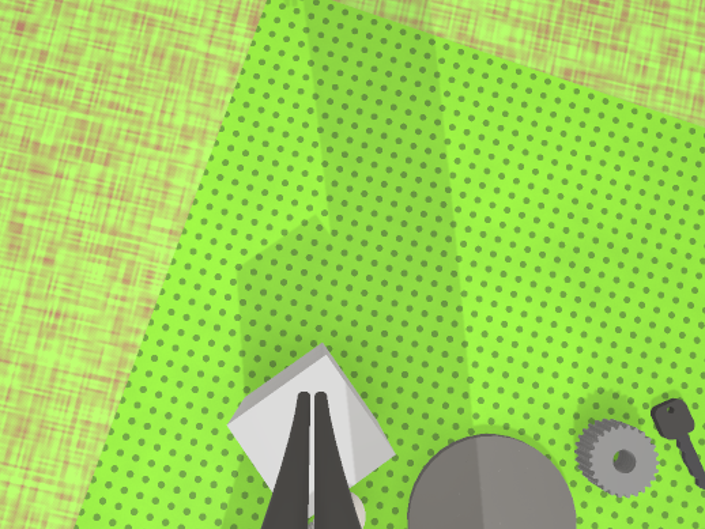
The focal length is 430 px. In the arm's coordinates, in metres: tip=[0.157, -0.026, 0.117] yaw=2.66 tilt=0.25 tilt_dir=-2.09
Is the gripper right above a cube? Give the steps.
Cube: at (276, 415)
Spot straight below the gripper: (310, 345)
Error right in the image ~ -0.015 m
Error up in the image ~ -0.025 m
Image right, in the arm's axes = (cos(yaw), sin(yaw)) = (cos(2.66), sin(2.66)) = (-0.886, 0.463)
Image up, in the arm's axes = (-sin(yaw), cos(yaw)) = (-0.463, -0.886)
Move = error right * image right + error up * image up = -0.015 * (-0.886, 0.463) + (-0.025) * (-0.463, -0.886) = (0.025, 0.015) m
New position = tip + move = (0.157, -0.026) + (0.025, 0.015) = (0.182, -0.011) m
Distance to move = sqrt(0.025**2 + 0.015**2) = 0.029 m
Lined up (within 0.02 m)? 0.029 >= 0.02, so no
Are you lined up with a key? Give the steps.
Key: at (679, 431)
Spot straight below the gripper: (310, 345)
Error right in the image ~ 0.209 m
Error up in the image ~ -0.048 m
Image right, in the arm's axes = (cos(yaw), sin(yaw)) = (cos(2.66), sin(2.66)) = (-0.886, 0.463)
Image up, in the arm's axes = (-sin(yaw), cos(yaw)) = (-0.463, -0.886)
Move = error right * image right + error up * image up = 0.209 * (-0.886, 0.463) + (-0.048) * (-0.463, -0.886) = (-0.163, 0.139) m
New position = tip + move = (0.157, -0.026) + (-0.163, 0.139) = (-0.006, 0.113) m
Distance to move = sqrt((-0.163)**2 + 0.139**2) = 0.214 m
Lined up (within 0.02 m)? 0.214 >= 0.02, so no
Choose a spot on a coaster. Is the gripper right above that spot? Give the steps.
Coaster: at (492, 520)
Spot straight below the gripper: (310, 345)
Error right in the image ~ 0.101 m
Error up in the image ~ -0.095 m
Image right, in the arm's axes = (cos(yaw), sin(yaw)) = (cos(2.66), sin(2.66)) = (-0.886, 0.463)
Image up, in the arm's axes = (-sin(yaw), cos(yaw)) = (-0.463, -0.886)
Move = error right * image right + error up * image up = 0.101 * (-0.886, 0.463) + (-0.095) * (-0.463, -0.886) = (-0.046, 0.131) m
New position = tip + move = (0.157, -0.026) + (-0.046, 0.131) = (0.111, 0.105) m
Distance to move = sqrt((-0.046)**2 + 0.131**2) = 0.139 m
Lined up (within 0.02 m)? 0.139 >= 0.02, so no
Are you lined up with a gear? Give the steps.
Gear: at (628, 461)
Spot straight below the gripper: (310, 345)
Error right in the image ~ 0.175 m
Error up in the image ~ -0.062 m
Image right, in the arm's axes = (cos(yaw), sin(yaw)) = (cos(2.66), sin(2.66)) = (-0.886, 0.463)
Image up, in the arm's axes = (-sin(yaw), cos(yaw)) = (-0.463, -0.886)
Move = error right * image right + error up * image up = 0.175 * (-0.886, 0.463) + (-0.062) * (-0.463, -0.886) = (-0.126, 0.136) m
New position = tip + move = (0.157, -0.026) + (-0.126, 0.136) = (0.031, 0.110) m
Distance to move = sqrt((-0.126)**2 + 0.136**2) = 0.185 m
Lined up (within 0.02 m)? 0.185 >= 0.02, so no
